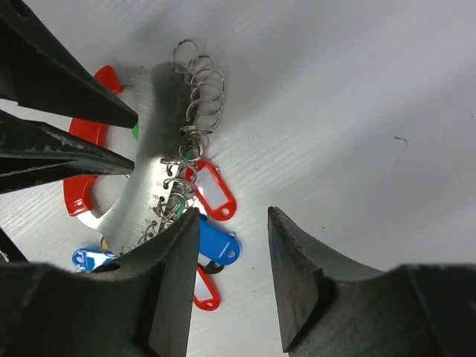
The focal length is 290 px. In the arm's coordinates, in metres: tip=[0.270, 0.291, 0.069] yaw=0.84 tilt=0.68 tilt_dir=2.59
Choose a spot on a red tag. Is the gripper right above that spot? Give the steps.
Red tag: at (213, 193)
Going straight down, the gripper lands at: (247, 185)
Error right in the picture ≈ -0.024 m
Error up in the picture ≈ -0.008 m
Picture right, in the arm's axes = (cos(yaw), sin(yaw)) = (cos(0.84), sin(0.84)) = (0.667, 0.745)
Picture up, in the arm's axes = (-sin(yaw), cos(yaw)) = (-0.745, 0.667)
Move = error right × picture right + error up × picture up = -0.024 × (0.667, 0.745) + (-0.008) × (-0.745, 0.667) = (-0.010, -0.023) m
Target = tip + move = (0.270, 0.291) + (-0.010, -0.023) = (0.260, 0.268) m
Distance to move = √((-0.010)² + (-0.023)²) = 0.025 m
Lined up (within 0.02 m)? 0.025 ≥ 0.02, so no
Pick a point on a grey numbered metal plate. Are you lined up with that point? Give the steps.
Grey numbered metal plate: at (162, 93)
Going straight down, the gripper lands at: (247, 185)
Error right in the picture ≈ -0.057 m
Error up in the picture ≈ 0.063 m
Picture right, in the arm's axes = (cos(yaw), sin(yaw)) = (cos(0.84), sin(0.84)) = (0.667, 0.745)
Picture up, in the arm's axes = (-sin(yaw), cos(yaw)) = (-0.745, 0.667)
Move = error right × picture right + error up × picture up = -0.057 × (0.667, 0.745) + 0.063 × (-0.745, 0.667) = (-0.085, 0.000) m
Target = tip + move = (0.270, 0.291) + (-0.085, 0.000) = (0.185, 0.291) m
Distance to move = √((-0.085)² + 0.000²) = 0.085 m
Lined up (within 0.02 m)? 0.085 ≥ 0.02, so no
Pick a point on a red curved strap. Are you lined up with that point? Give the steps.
Red curved strap: at (78, 186)
Going straight down, the gripper lands at: (247, 185)
Error right in the picture ≈ -0.128 m
Error up in the picture ≈ -0.004 m
Picture right, in the arm's axes = (cos(yaw), sin(yaw)) = (cos(0.84), sin(0.84)) = (0.667, 0.745)
Picture up, in the arm's axes = (-sin(yaw), cos(yaw)) = (-0.745, 0.667)
Move = error right × picture right + error up × picture up = -0.128 × (0.667, 0.745) + (-0.004) × (-0.745, 0.667) = (-0.082, -0.098) m
Target = tip + move = (0.270, 0.291) + (-0.082, -0.098) = (0.188, 0.193) m
Distance to move = √((-0.082)² + (-0.098)²) = 0.128 m
Lined up (within 0.02 m)? 0.128 ≥ 0.02, so no
